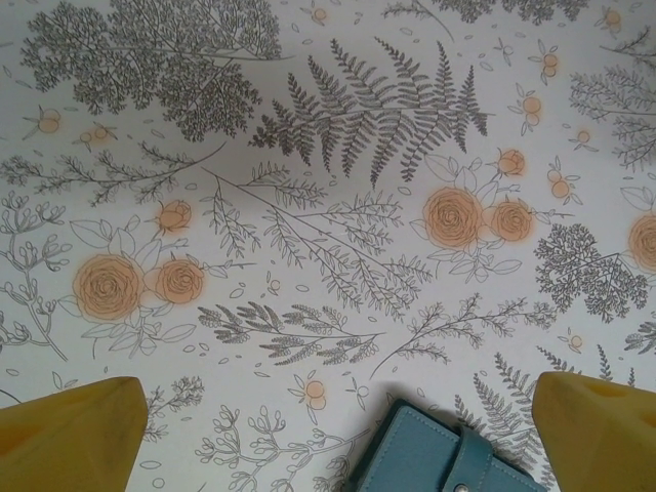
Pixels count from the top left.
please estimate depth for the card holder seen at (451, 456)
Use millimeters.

It's 228 mm away.

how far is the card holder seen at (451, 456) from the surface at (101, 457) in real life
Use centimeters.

It's about 20.5 cm.

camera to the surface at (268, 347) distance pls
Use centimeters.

Around 24.1 cm.

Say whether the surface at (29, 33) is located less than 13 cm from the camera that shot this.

nope

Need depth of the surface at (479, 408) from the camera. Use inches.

That's 9.9 in.

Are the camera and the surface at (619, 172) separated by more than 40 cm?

nope

